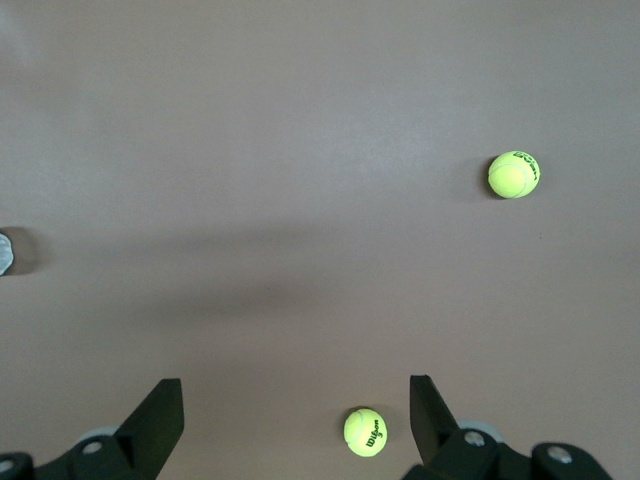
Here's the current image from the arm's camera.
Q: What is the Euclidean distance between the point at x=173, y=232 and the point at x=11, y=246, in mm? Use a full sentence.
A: The direct distance between the point at x=173, y=232 and the point at x=11, y=246 works out to 252 millimetres.
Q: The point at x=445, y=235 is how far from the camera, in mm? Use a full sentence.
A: The range from the camera to the point at x=445, y=235 is 596 millimetres.
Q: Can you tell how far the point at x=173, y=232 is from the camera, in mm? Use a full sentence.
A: Looking through the camera, the point at x=173, y=232 is about 592 millimetres away.
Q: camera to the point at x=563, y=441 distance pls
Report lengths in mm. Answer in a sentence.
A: The camera's distance to the point at x=563, y=441 comes out to 645 millimetres.
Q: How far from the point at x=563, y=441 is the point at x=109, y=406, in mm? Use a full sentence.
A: The 3D distance between the point at x=109, y=406 and the point at x=563, y=441 comes to 760 millimetres.
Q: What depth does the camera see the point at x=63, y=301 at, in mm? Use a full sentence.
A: Looking through the camera, the point at x=63, y=301 is about 607 millimetres away.
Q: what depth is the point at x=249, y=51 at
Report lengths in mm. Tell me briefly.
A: The point at x=249, y=51 is at a depth of 555 millimetres.
